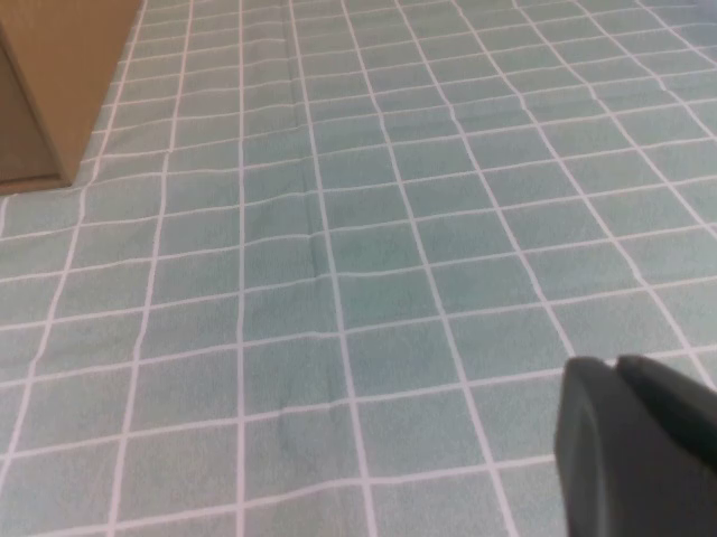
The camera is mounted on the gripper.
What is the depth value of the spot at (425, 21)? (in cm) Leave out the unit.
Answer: 57.8
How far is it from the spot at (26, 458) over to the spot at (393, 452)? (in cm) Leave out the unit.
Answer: 15.2
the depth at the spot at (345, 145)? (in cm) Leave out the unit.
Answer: 44.2
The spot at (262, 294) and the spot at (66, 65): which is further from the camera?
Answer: spot at (66, 65)
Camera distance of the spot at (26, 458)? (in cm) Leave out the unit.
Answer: 28.2
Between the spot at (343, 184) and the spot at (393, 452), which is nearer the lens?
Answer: spot at (393, 452)
